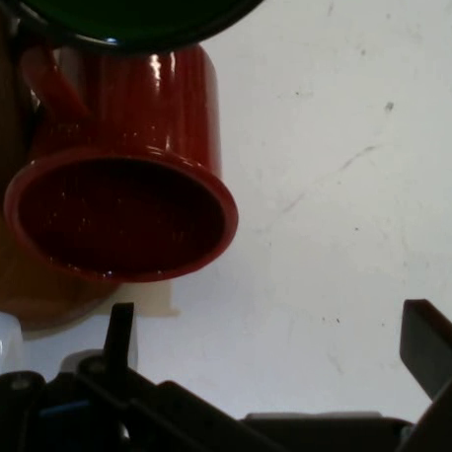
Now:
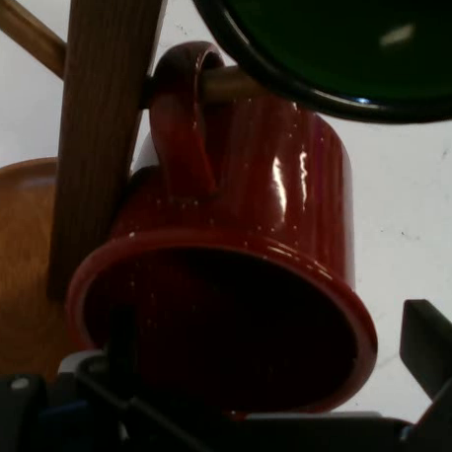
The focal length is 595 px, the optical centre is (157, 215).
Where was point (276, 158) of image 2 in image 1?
[136, 78]
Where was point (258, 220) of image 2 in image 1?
[125, 129]
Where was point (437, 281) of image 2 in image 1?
[331, 128]
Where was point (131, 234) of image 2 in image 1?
[32, 162]
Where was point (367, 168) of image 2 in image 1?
[263, 41]
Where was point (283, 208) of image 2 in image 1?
[145, 115]
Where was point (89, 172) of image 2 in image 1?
out of view
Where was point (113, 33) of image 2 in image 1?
out of view
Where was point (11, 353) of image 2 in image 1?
out of view
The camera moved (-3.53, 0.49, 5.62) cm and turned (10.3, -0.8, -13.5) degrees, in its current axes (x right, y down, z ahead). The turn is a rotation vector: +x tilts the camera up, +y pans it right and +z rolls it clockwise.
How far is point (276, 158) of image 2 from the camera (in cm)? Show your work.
Same point in image 1: (136, 78)
Lens distortion: small
With the camera's turn undone = (136, 78) rotated by (-10.3, 0.8, 13.5) degrees = (164, 186)
Disparity in x = 164 − 276 = -112 px
Pixels from centre = 164 − 157 = 7 px
Depth = (focal length × move right − pixels from centre × move ahead) ÷ disparity = (595 × (-3.53) − 7 × 5.62) ÷ (-112) = (-2100.35 − 39.34) ÷ (-112) = -2139.69 ÷ (-112) = 19.1 cm
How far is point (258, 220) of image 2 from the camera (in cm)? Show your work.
Same point in image 1: (125, 129)
Lens distortion: small
With the camera's turn undone = (125, 129) rotated by (-10.3, 0.8, 13.5) degrees = (142, 232)
Disparity in x = 142 − 258 = -116 px
Pixels from centre = 142 − 157 = -15 px
Depth = (focal length × move right − pixels from centre × move ahead) ÷ disparity = (595 × (-3.53) − (-15) × 5.62) ÷ (-116) = (-2100.35 − (-84.3)) ÷ (-116) = -2016.05 ÷ (-116) = 17.4 cm
